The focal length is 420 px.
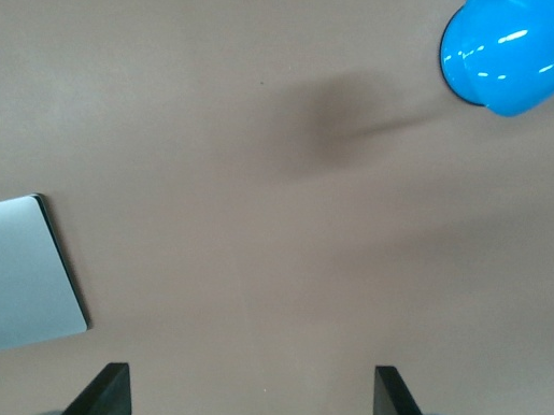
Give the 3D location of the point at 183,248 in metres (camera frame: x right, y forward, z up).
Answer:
(-0.134, 0.598, -0.060)

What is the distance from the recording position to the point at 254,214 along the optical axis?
592 millimetres

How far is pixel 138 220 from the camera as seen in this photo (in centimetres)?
58.7

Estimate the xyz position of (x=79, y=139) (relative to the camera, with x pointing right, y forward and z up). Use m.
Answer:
(-0.264, 0.560, 0.091)

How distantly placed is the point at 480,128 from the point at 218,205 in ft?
1.25

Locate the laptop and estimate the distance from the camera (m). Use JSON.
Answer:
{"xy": [3, 278], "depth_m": 0.588}

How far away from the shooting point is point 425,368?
65.5cm

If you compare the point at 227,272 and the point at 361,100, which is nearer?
the point at 361,100

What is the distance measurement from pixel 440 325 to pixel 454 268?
9.6 centimetres

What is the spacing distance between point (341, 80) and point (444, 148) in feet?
0.57

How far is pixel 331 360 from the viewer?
646 millimetres

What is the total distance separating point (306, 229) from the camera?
23.60 inches

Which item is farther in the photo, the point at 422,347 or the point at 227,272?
the point at 422,347

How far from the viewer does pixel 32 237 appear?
0.58m

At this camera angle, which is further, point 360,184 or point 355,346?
point 355,346

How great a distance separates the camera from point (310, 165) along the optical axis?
58.0 centimetres

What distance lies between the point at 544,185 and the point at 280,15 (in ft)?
1.47

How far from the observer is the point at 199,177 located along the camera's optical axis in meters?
0.58
